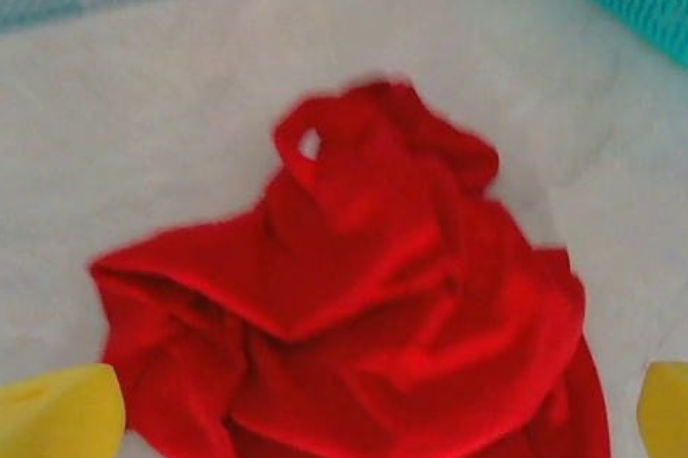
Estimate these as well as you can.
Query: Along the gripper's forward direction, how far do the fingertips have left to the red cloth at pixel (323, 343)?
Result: about 6 inches
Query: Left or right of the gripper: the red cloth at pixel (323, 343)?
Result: left
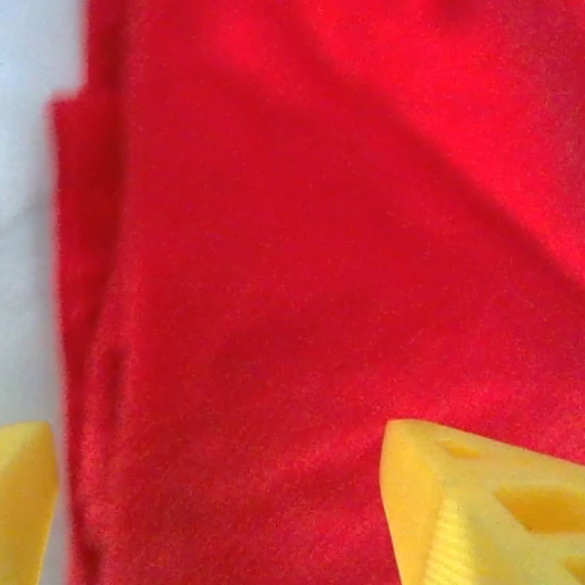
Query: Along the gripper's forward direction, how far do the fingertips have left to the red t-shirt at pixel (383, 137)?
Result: about 3 inches
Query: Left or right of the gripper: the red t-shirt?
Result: right
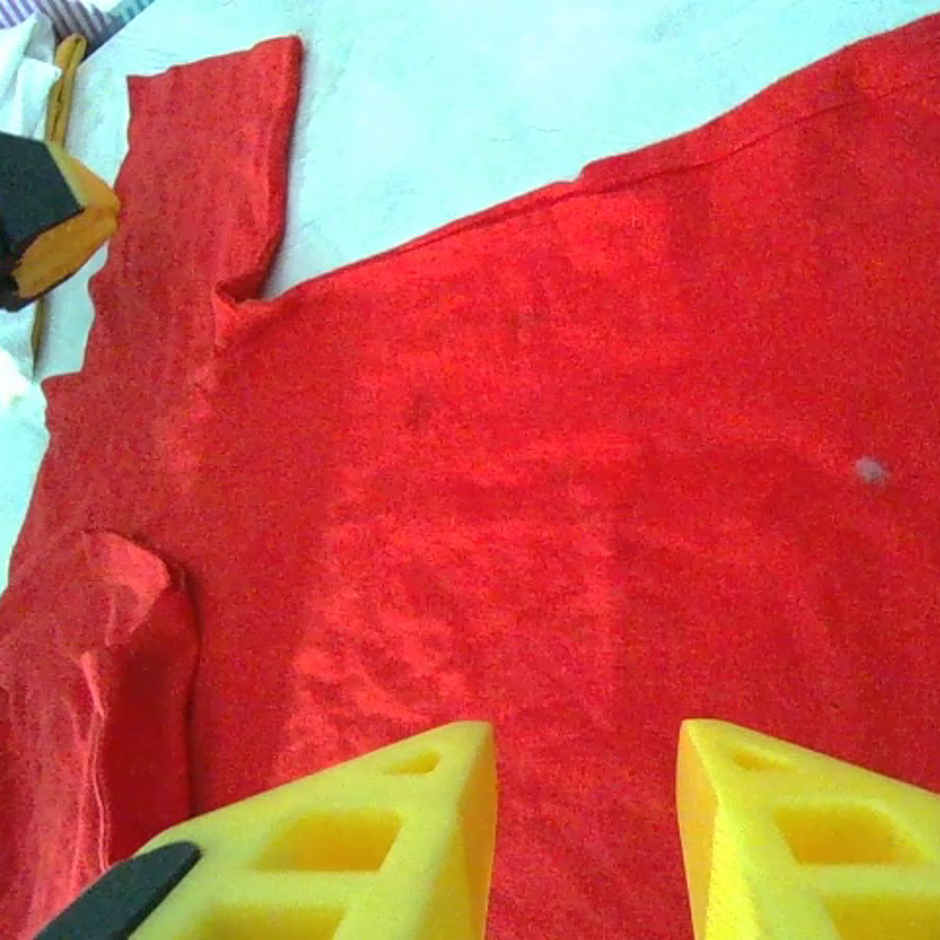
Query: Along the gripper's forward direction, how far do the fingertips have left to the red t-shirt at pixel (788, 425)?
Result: about 4 inches
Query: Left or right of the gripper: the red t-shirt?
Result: right
